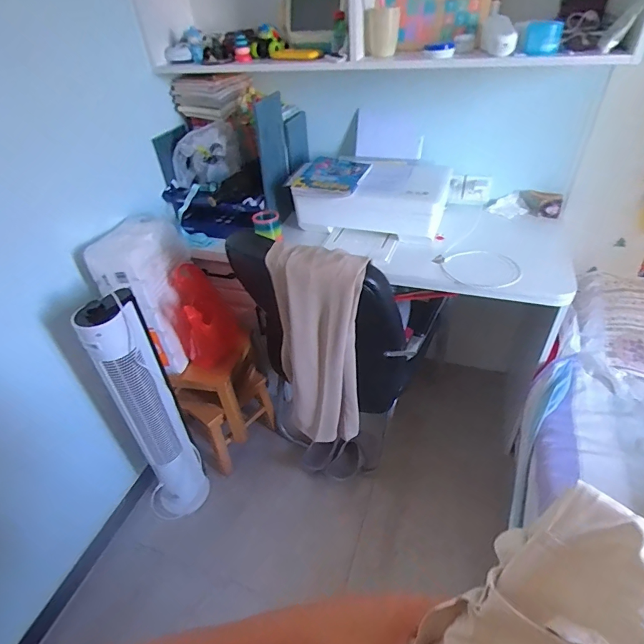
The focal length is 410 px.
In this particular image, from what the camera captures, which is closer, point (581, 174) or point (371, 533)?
point (581, 174)

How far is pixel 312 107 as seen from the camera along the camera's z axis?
4.752 ft

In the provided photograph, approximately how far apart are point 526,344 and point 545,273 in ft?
1.80

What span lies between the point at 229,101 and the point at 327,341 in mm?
892

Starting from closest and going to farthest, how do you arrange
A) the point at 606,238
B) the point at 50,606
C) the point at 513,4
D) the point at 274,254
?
the point at 274,254
the point at 513,4
the point at 50,606
the point at 606,238

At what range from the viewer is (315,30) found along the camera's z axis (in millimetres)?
1250

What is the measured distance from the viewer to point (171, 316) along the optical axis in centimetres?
125.3

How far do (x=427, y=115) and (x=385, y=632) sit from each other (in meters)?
1.38

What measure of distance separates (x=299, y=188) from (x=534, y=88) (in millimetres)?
751

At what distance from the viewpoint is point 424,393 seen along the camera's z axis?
158.5 cm

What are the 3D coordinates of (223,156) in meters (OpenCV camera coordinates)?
(-0.319, -0.538, 1.325)

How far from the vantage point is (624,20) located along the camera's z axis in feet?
2.89

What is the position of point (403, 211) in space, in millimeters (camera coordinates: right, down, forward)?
(246, -333, 1234)

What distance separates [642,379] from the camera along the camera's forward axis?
1.16 meters

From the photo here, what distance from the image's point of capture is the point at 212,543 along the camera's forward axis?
1.38 m

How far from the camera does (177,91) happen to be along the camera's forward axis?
1330 millimetres

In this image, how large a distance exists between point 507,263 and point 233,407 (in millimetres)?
965

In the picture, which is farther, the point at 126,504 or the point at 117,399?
the point at 126,504

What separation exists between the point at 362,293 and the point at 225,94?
88.1 centimetres

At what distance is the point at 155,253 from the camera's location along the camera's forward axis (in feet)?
3.84

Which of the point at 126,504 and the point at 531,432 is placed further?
the point at 126,504

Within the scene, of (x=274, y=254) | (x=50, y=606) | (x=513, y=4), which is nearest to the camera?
(x=274, y=254)

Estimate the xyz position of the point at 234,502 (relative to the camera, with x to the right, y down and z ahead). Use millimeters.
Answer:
(-305, 632, 1432)
